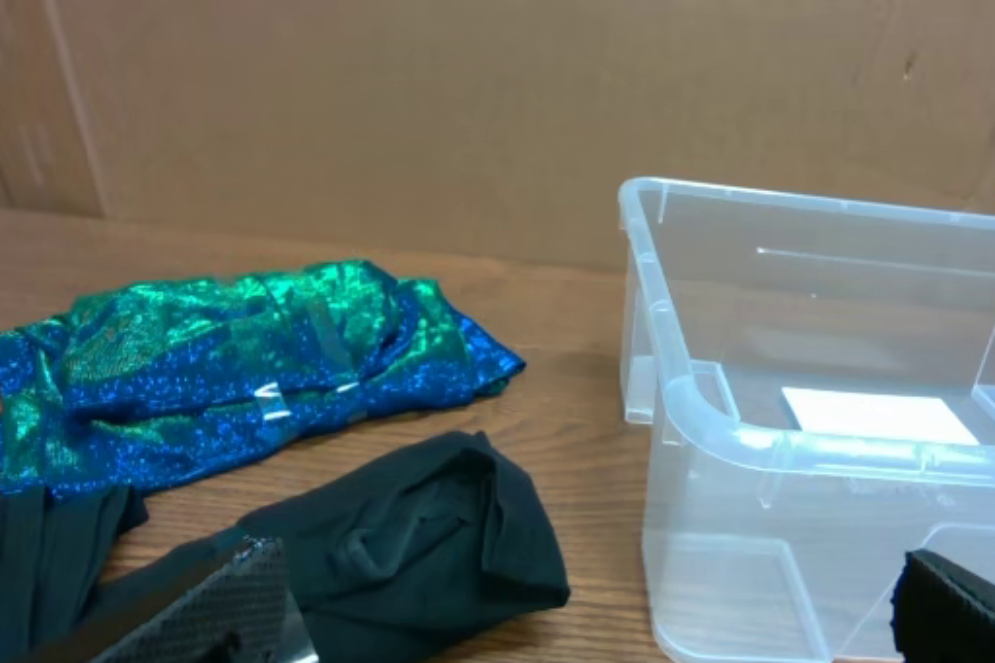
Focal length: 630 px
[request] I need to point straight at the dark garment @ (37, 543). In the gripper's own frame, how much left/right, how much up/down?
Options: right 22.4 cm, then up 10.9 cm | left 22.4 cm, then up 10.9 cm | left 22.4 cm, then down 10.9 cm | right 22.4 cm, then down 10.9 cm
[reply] left 22.4 cm, then down 10.9 cm
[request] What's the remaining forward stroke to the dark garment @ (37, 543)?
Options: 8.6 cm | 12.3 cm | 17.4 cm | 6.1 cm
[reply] 12.3 cm
